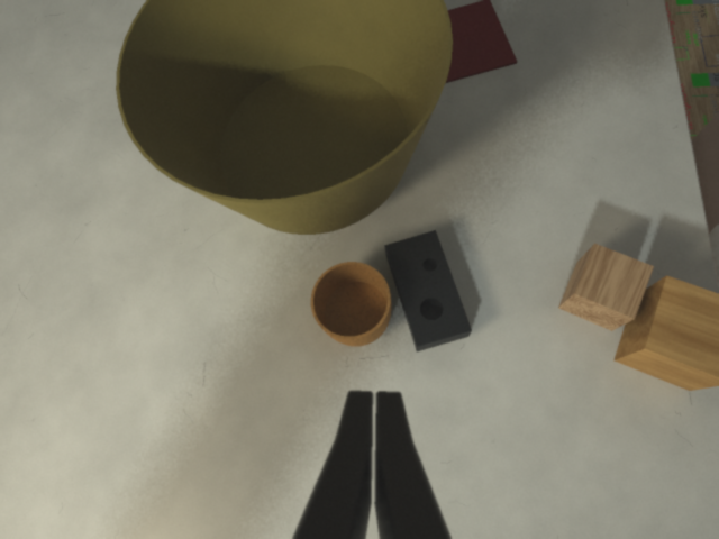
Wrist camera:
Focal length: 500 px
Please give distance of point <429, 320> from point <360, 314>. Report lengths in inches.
2.0

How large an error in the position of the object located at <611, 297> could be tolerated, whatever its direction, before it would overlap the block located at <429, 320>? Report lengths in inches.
2.4

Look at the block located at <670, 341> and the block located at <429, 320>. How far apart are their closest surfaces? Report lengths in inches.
3.6

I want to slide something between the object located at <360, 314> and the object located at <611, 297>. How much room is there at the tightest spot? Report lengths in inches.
4.3

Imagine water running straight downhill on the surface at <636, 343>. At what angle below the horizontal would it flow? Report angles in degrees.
90

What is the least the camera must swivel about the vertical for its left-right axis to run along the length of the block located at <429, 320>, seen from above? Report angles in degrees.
74

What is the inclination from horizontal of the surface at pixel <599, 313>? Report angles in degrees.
90

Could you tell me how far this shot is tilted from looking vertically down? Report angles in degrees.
19

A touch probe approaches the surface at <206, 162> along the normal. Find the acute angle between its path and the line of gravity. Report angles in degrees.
77

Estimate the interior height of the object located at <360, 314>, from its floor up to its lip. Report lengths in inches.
1.3

